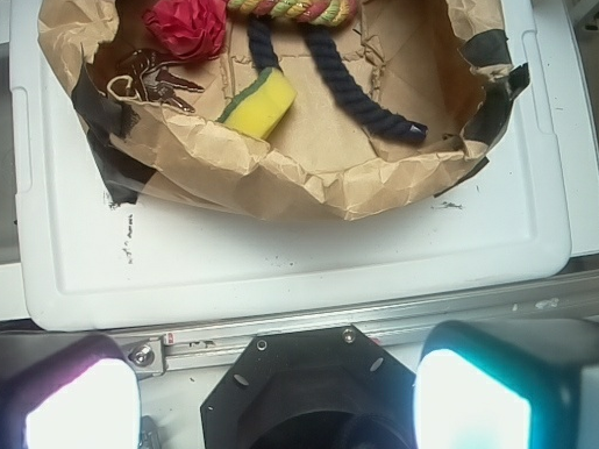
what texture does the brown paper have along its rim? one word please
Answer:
crinkled
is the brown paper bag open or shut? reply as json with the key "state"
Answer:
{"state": "open"}
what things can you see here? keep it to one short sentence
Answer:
a brown paper bag with black tape holding a yellow and green sponge, a dark rope, a multicoloured rope, a crumpled red thing and a shiny dark brown item, all on a white plastic lid.
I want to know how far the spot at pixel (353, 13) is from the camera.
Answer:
11.7 in
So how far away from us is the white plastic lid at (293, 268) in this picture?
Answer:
11.5 in
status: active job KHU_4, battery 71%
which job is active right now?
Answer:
the active job is KHU_4.
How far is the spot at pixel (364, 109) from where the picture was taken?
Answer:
11.6 in
